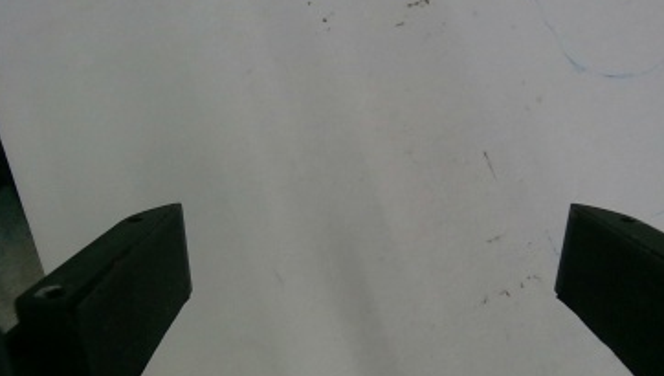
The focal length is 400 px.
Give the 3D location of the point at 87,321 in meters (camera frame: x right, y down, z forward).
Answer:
(-0.037, 0.020, 0.060)

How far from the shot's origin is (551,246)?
0.201 metres

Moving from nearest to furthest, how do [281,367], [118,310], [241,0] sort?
1. [118,310]
2. [281,367]
3. [241,0]

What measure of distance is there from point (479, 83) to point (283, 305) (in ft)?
0.508

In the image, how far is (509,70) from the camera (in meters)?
0.213

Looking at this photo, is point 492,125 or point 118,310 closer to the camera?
point 118,310

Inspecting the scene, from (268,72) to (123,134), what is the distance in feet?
0.275

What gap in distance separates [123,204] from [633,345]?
0.703ft

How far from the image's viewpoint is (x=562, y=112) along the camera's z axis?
0.210 metres

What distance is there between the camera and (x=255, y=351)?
0.197 metres

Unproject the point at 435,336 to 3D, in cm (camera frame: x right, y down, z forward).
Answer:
(5.2, 7.4, 19.7)

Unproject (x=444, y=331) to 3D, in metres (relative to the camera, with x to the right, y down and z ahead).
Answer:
(0.056, 0.072, 0.197)

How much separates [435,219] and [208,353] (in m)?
0.133

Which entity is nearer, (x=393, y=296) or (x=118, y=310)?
(x=118, y=310)

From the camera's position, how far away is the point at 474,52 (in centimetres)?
21.4

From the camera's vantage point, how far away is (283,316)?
19.9cm

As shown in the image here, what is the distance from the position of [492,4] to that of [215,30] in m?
0.152

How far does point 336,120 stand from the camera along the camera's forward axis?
21.1cm

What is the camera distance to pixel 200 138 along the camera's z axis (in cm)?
21.2

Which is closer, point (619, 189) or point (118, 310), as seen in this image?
point (118, 310)

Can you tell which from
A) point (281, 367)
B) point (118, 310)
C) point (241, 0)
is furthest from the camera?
point (241, 0)

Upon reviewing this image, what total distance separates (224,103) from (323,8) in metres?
0.075

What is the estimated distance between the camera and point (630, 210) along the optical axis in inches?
7.98
